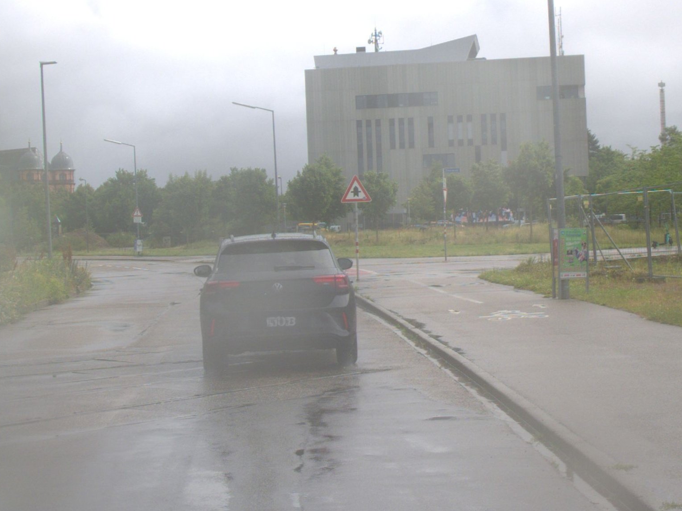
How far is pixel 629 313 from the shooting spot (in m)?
22.6

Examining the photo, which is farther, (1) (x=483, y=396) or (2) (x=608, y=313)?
(2) (x=608, y=313)

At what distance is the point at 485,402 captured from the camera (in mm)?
13473

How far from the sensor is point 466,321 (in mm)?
23030

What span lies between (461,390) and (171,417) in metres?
2.87

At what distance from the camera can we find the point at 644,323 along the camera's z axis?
2060 cm

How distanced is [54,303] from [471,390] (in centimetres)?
2253

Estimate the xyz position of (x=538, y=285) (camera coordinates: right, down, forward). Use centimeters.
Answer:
(414, 62, 3206)

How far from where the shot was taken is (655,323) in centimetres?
2035

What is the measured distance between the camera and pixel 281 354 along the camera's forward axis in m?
16.4

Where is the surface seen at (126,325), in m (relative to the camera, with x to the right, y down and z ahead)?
(-2.31, 0.74, 16.30)

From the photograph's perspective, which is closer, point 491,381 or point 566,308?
point 491,381

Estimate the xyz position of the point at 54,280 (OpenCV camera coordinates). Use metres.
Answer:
(-7.70, 0.65, 40.72)

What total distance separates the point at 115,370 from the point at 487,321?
6.53 metres

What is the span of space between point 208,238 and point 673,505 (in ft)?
29.6

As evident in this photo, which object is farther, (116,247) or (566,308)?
(566,308)

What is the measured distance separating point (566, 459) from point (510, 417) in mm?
2032

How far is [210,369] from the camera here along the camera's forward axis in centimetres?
1619

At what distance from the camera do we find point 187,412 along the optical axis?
1627 cm

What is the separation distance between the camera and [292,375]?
54.4 ft

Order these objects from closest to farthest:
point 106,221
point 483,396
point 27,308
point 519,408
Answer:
1. point 519,408
2. point 483,396
3. point 106,221
4. point 27,308

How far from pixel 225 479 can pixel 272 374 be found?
1214 millimetres

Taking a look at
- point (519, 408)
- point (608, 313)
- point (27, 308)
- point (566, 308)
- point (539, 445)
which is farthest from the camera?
point (27, 308)
